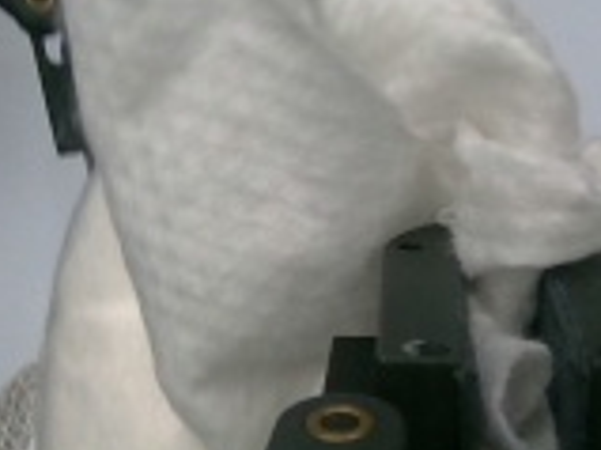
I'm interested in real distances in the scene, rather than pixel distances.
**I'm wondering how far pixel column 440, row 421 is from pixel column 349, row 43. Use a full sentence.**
In the real scene, pixel column 349, row 43 and pixel column 440, row 421 are separated by 2.4in, point to point.

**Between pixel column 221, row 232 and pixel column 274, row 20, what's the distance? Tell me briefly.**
Pixel column 221, row 232 and pixel column 274, row 20 are 1.0in apart.

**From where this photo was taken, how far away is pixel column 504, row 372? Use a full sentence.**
Pixel column 504, row 372 has a depth from the camera of 3.3in.

